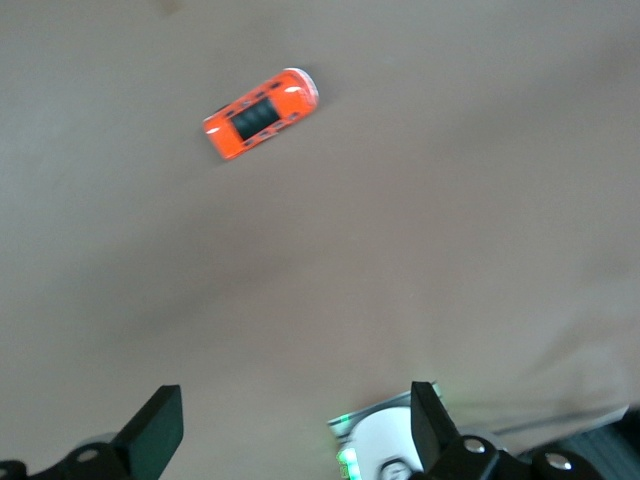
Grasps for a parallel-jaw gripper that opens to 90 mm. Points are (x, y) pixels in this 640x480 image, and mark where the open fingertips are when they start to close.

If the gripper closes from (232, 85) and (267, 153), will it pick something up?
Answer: Yes

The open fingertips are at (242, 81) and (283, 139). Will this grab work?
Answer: Yes

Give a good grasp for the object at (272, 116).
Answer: [[245, 82], [280, 140]]

